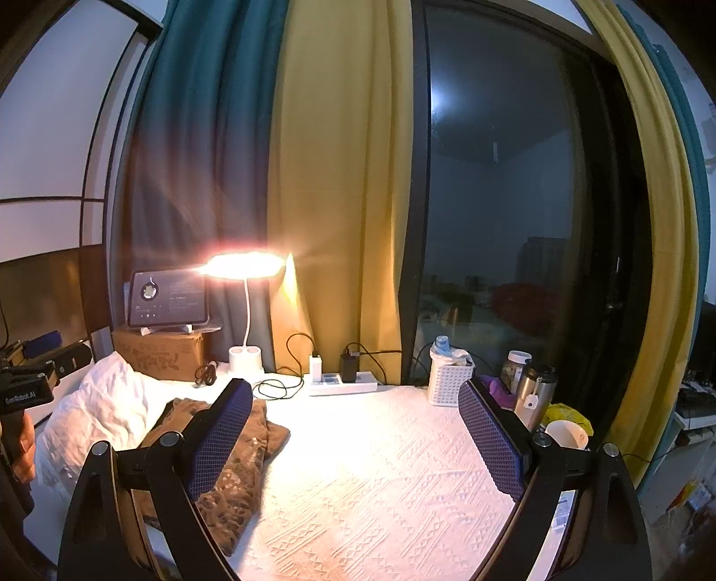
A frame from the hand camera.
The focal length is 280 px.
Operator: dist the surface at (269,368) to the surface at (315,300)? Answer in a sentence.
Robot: The distance of the surface at (269,368) from the surface at (315,300) is about 26.4 cm.
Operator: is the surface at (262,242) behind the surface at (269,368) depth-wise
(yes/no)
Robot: No
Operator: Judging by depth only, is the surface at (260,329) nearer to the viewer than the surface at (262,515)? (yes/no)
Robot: No
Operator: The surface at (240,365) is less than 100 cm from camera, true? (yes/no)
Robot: Yes
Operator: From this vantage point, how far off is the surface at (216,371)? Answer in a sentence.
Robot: The surface at (216,371) sits 70.5 cm from the camera.
